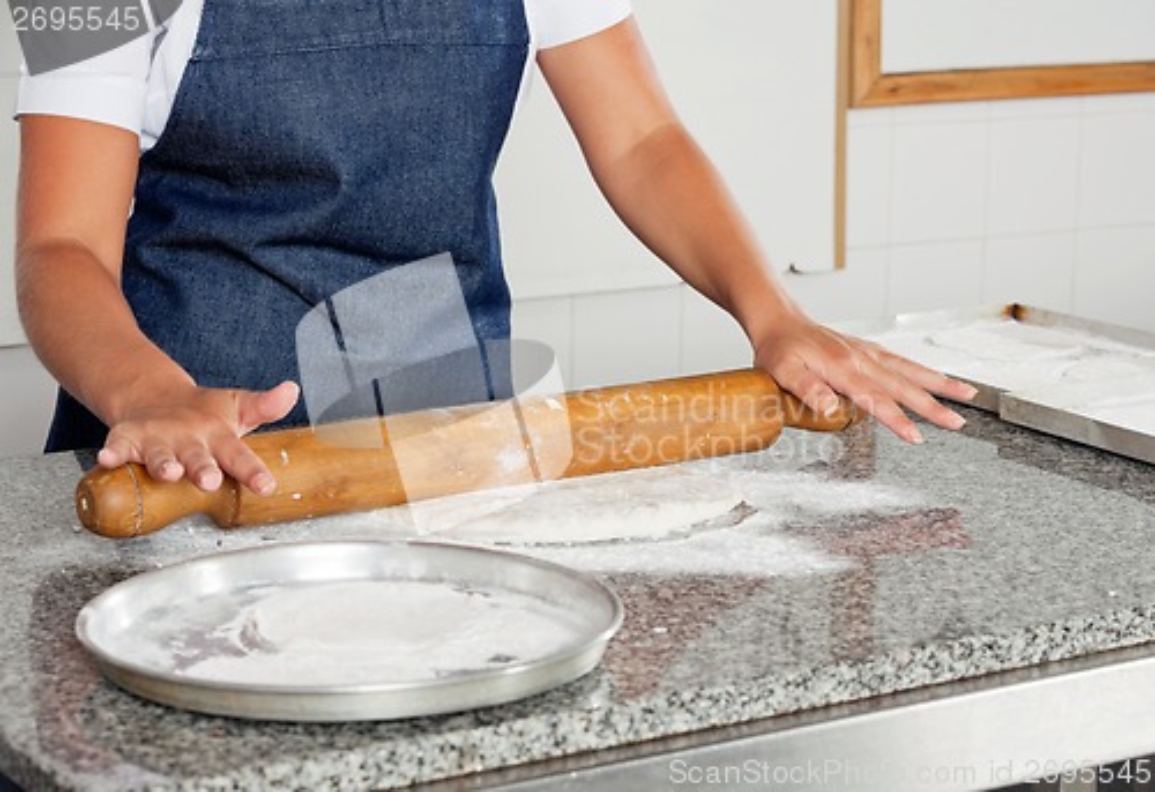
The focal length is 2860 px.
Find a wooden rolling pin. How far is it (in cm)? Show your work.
Position in the image: (465, 453)
Edges: (77, 509), (846, 405)
Span in the image = √((846 − 77)² + (509 − 405)²) = 776 px
True span ≈ 56.0 cm
Depth = focal length × true span / span in the image = 2860 × 56.0 / 776 = 206.4 cm
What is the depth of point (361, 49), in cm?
236.4
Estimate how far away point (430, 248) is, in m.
2.442
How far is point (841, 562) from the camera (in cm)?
194.7
